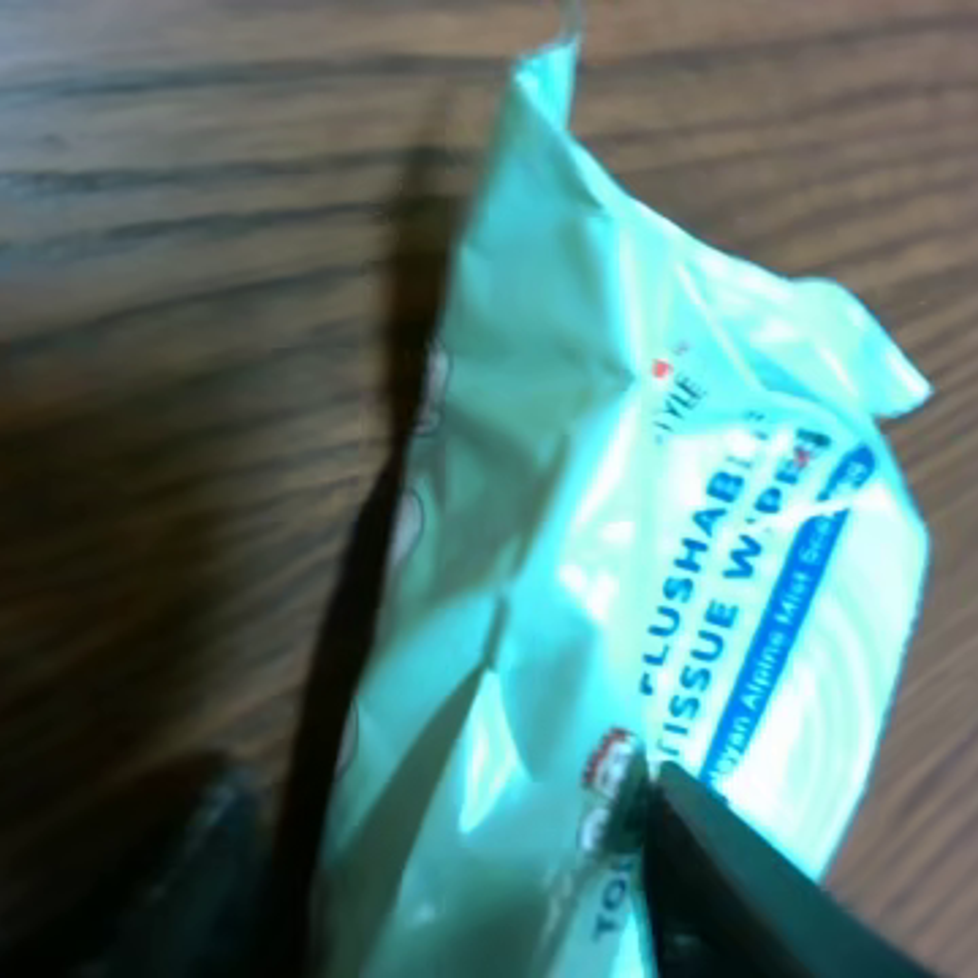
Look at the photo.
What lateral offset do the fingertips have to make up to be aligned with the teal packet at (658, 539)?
My estimate is 21 millimeters right.
